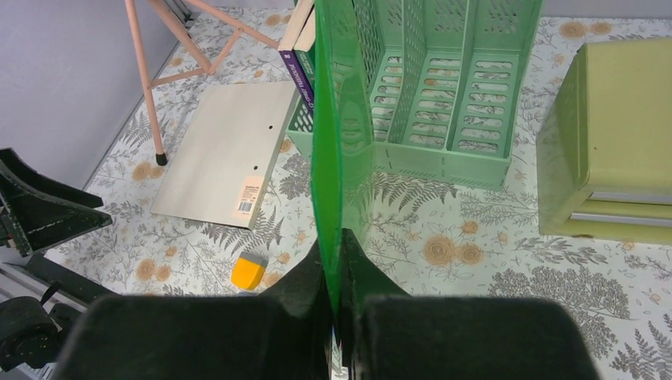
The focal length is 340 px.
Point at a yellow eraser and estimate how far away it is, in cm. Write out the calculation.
Pixel: (250, 264)
Endpoints: (240, 287), (256, 255)
Size in the image = sqrt((256 - 240)^2 + (287 - 255)^2) = 36 px
Actual size ≈ 5.3 cm
Depth = focal length * actual size / size in the image = 340 * 5.3 / 36 = 50.1 cm
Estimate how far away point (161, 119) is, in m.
0.76
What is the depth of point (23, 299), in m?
0.49
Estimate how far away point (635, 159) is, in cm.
29.5
